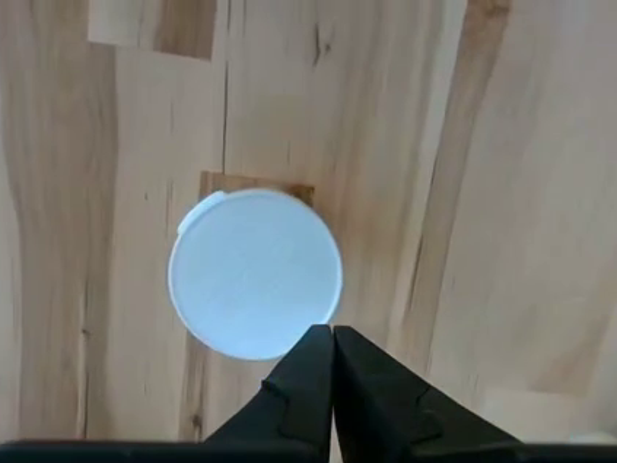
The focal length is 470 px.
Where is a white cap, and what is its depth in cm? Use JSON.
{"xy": [255, 260], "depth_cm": 12.3}
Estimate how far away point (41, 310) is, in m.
0.192
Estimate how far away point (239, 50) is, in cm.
16.9
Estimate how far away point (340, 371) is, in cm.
8.6
